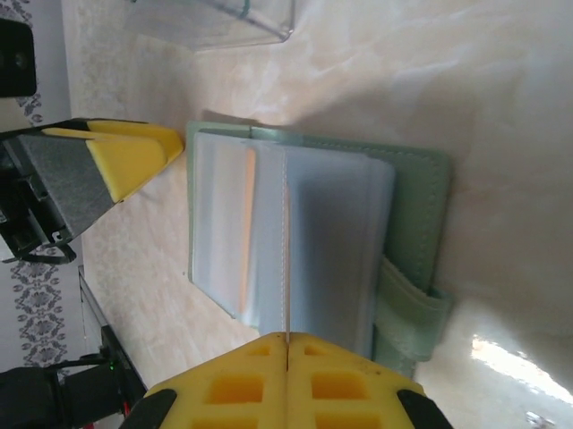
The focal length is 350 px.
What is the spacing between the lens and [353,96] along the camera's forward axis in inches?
4.95

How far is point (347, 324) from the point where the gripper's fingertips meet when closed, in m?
0.03

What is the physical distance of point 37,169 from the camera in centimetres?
18.4

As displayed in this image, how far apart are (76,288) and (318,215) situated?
0.72m

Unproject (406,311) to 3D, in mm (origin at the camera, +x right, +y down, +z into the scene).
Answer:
(37, 29, 109)

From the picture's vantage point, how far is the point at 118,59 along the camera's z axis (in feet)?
1.10

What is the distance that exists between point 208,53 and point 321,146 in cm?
10.9

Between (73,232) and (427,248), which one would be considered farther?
(73,232)

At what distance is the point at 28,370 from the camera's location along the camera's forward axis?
1.286 feet

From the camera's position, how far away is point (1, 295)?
610 millimetres

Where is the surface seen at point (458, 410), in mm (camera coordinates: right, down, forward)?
(53, 60, 108)

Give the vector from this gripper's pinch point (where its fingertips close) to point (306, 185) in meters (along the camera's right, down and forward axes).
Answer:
(0.006, -0.047, 0.027)

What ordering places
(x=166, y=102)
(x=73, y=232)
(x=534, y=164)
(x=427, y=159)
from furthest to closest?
(x=166, y=102)
(x=73, y=232)
(x=427, y=159)
(x=534, y=164)

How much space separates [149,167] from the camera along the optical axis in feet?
0.66

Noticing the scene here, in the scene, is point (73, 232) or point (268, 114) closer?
point (268, 114)

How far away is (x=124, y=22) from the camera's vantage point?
1.017 ft

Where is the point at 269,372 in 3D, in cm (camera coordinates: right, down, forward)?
(-0.4, 3.1, 7.0)

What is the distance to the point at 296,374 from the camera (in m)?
0.07

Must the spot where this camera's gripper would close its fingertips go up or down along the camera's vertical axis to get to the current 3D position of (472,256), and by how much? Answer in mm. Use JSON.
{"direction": "up", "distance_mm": 24}

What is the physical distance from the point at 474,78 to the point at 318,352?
0.269ft

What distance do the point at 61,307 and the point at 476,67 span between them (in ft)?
2.59

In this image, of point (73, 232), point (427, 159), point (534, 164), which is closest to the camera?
point (534, 164)

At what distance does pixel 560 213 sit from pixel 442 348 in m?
0.05

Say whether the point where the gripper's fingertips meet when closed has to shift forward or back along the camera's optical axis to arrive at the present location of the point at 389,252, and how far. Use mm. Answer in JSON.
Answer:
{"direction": "forward", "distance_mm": 25}

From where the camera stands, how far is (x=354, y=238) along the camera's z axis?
0.11m

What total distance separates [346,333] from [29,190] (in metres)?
0.19

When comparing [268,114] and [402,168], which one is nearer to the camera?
[402,168]
